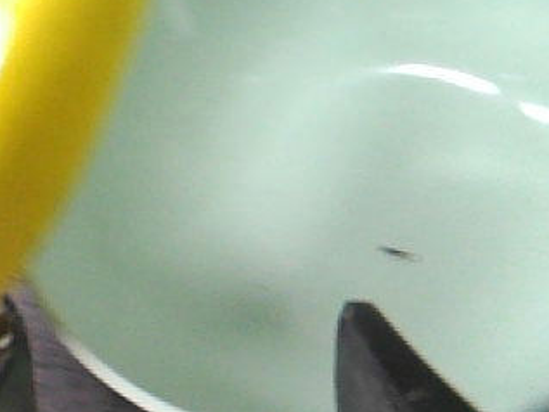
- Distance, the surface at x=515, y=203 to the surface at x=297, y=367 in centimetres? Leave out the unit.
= 8.6
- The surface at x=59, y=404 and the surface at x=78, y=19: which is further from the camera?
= surface at x=59, y=404
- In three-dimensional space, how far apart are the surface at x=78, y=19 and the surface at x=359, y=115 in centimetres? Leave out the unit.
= 16.3
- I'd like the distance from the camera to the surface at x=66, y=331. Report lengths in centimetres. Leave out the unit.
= 21.9
